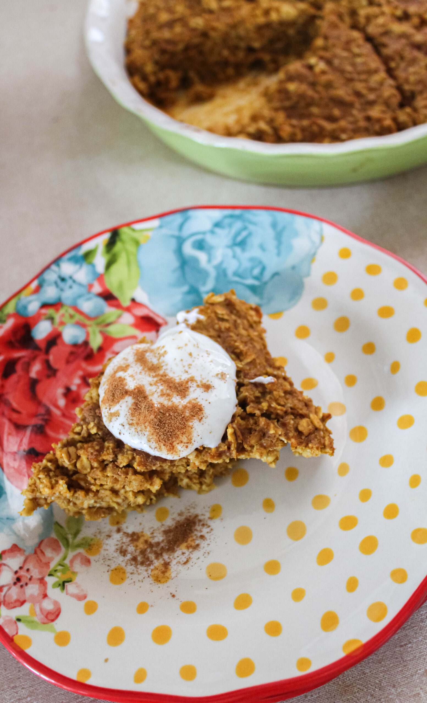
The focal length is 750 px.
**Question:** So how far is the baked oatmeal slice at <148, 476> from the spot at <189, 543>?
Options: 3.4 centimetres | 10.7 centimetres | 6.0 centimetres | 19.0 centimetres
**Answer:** 3.4 centimetres

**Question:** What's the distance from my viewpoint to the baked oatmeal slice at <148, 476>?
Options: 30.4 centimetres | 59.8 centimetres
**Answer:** 30.4 centimetres

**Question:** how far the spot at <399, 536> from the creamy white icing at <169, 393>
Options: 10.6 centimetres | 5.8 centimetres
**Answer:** 10.6 centimetres

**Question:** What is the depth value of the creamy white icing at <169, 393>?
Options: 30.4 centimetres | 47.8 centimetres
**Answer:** 30.4 centimetres

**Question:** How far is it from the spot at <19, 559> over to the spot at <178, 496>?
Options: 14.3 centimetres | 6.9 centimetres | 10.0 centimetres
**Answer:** 6.9 centimetres

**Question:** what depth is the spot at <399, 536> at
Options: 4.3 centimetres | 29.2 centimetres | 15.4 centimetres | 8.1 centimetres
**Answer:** 29.2 centimetres

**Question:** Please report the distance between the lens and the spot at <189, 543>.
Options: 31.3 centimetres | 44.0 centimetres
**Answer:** 31.3 centimetres

